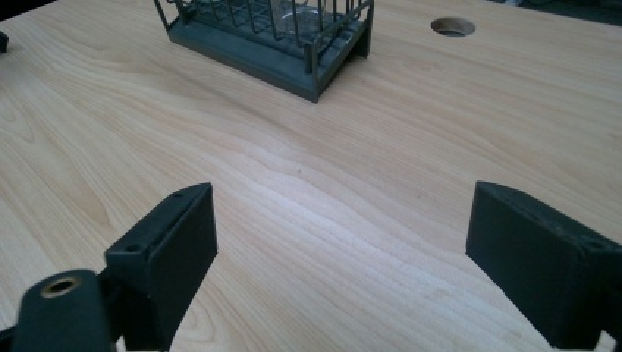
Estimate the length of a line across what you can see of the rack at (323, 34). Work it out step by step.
Actual size ≈ 19.8 cm
Edges: (194, 51), (368, 51)
Size in the image = 368 - 194 = 174 px
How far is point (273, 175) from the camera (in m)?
0.244
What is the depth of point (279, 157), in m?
0.255
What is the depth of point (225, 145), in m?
0.268
